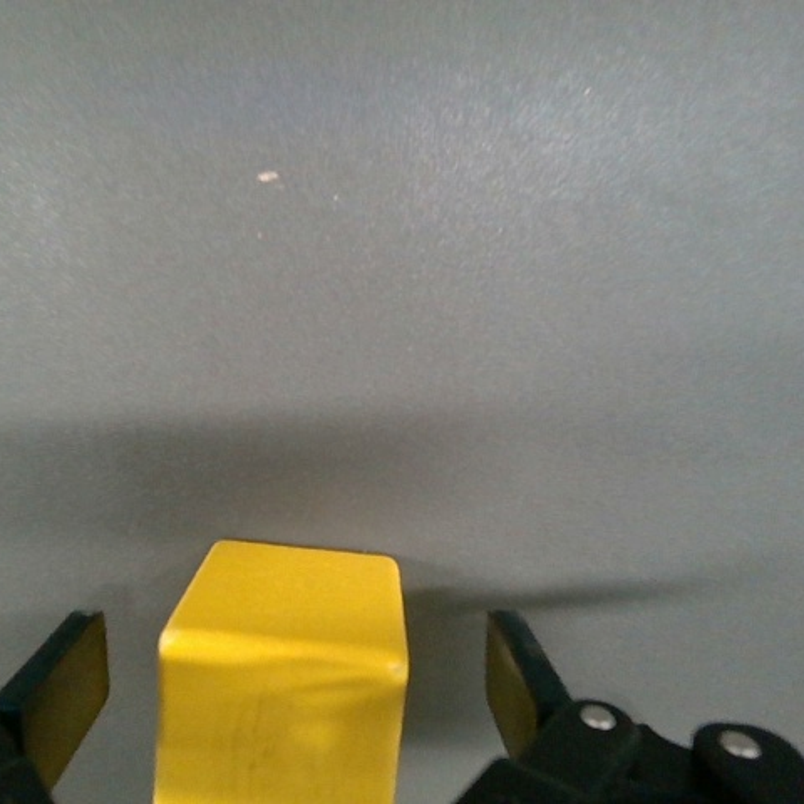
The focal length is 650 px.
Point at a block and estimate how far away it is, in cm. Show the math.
Location: (282, 649)
Edges: (160, 671), (406, 679)
Size in the image = √((406 − 160)² + (679 − 671)²) = 246 px
Real size ≈ 4.7 cm
Distance from the camera = focal length × real size ÷ size in the image = 650 × 4.7 ÷ 246 = 12.4 cm
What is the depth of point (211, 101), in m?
0.16
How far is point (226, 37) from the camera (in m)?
0.15
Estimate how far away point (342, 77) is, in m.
0.15
